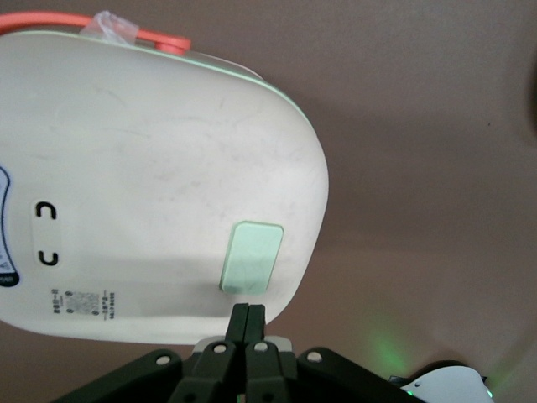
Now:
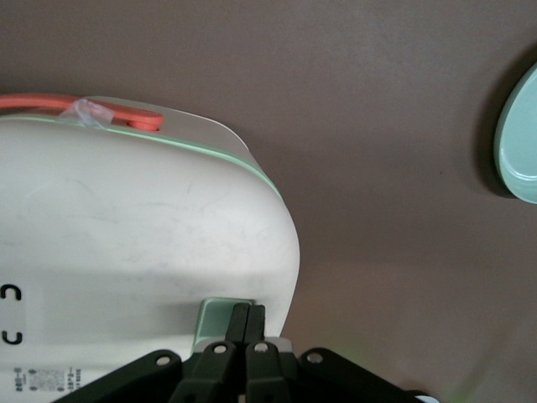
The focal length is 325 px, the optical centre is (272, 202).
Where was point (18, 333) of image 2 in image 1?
[54, 254]
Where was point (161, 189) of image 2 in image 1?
[191, 101]
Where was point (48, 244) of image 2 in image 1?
[80, 158]
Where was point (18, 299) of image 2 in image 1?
[54, 218]
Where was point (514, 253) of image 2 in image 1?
out of view
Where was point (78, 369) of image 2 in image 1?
[112, 293]
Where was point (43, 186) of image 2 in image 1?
[73, 96]
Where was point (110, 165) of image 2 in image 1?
[138, 76]
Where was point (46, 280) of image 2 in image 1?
[80, 197]
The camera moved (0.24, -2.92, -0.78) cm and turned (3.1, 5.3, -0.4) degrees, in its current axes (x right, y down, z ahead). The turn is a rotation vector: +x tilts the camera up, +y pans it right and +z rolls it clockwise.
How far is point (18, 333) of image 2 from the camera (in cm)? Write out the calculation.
Match in image 1: (54, 254)
Lens distortion: small
Without the rotation = (54, 254) rotated by (-3.1, -5.3, 0.4) degrees = (4, 275)
Parallax in y = 275 - 333 = -58 px
Pixels from centre = 275 - 202 = 73 px
Depth = (focal length * move down - pixels from centre * move ahead) / parallax = (325 * (-2.92) - 73 * (-0.78)) / (-58) = (-949 - (-56.94)) / (-58) = -892.06 / (-58) = 15.4 cm
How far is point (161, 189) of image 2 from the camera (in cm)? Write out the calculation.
Match in image 1: (191, 101)
Lens distortion: small
Without the rotation = (191, 101) rotated by (-3.1, -5.3, 0.4) degrees = (160, 117)
Parallax in y = 117 - 189 = -72 px
Pixels from centre = 117 - 202 = -85 px
Depth = (focal length * move down - pixels from centre * move ahead) / parallax = (325 * (-2.92) - (-85) * (-0.78)) / (-72) = (-949 - 66.3) / (-72) = -1015.3 / (-72) = 14.1 cm
